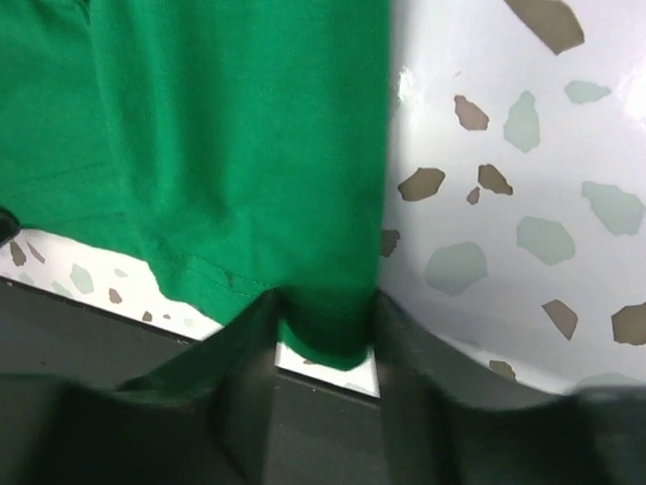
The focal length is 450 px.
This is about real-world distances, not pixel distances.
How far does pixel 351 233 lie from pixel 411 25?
0.181 feet

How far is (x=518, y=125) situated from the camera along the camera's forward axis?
0.104 metres

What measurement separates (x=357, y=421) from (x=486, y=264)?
3.74 inches

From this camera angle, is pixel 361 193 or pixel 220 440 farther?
pixel 361 193

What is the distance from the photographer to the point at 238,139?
5.15 inches

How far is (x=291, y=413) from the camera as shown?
203mm

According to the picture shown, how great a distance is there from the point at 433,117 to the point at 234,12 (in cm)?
5.7

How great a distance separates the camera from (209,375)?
78mm

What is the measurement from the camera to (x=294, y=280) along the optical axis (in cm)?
14.2

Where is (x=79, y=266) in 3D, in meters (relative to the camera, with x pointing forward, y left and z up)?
(0.226, 0.122, -0.012)

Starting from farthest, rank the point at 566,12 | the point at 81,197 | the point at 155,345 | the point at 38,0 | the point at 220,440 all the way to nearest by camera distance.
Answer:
1. the point at 155,345
2. the point at 81,197
3. the point at 38,0
4. the point at 566,12
5. the point at 220,440

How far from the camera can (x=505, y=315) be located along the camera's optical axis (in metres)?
0.132

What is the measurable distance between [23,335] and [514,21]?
331 mm

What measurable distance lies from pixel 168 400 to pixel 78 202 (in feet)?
0.484

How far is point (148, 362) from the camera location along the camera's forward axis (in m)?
0.239

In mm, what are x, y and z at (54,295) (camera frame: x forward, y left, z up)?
(254, 152, -30)

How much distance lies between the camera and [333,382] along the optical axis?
183 mm

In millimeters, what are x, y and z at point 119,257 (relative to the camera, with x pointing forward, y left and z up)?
(205, 93, -7)

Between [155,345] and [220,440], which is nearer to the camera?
[220,440]

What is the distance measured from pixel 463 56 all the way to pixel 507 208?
39mm

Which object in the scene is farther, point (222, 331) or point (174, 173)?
point (174, 173)

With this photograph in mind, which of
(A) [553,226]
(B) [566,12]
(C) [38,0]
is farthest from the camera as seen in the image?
(C) [38,0]

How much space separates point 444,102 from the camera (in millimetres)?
109
